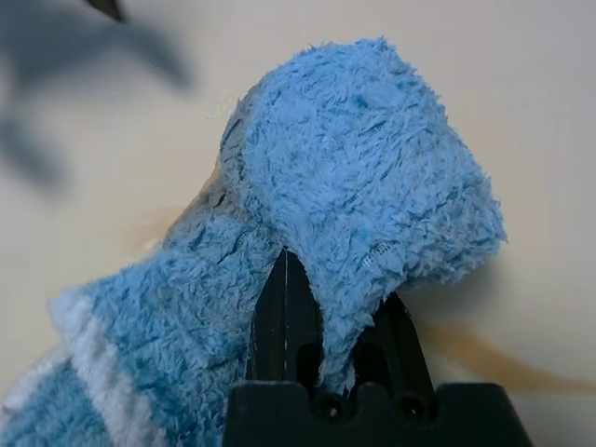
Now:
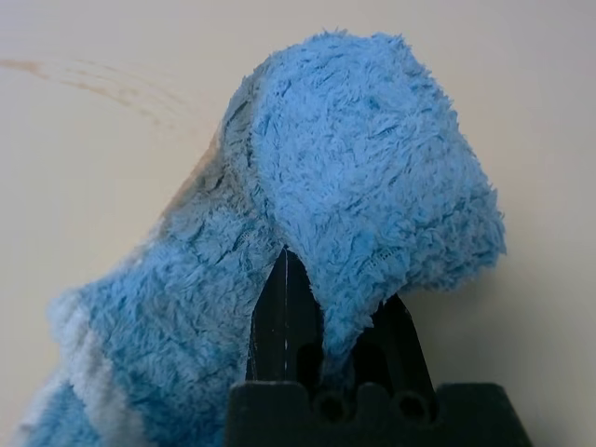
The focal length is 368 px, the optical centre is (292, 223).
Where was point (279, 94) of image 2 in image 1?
moved
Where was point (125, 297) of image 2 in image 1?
moved
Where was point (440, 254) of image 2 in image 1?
moved
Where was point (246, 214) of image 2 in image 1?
moved
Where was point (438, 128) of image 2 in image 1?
moved
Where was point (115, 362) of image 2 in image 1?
moved
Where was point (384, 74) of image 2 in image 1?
moved
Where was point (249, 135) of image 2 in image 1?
moved
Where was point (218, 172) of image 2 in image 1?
moved
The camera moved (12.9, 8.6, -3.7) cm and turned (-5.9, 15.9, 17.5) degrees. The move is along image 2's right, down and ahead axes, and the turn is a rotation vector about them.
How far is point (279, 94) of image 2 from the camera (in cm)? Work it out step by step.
In image 1: it moved, so can't triangulate
Estimated depth ≈ 9.5 cm
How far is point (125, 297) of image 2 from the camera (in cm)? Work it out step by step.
In image 1: it moved, so can't triangulate
Estimated depth ≈ 9.8 cm
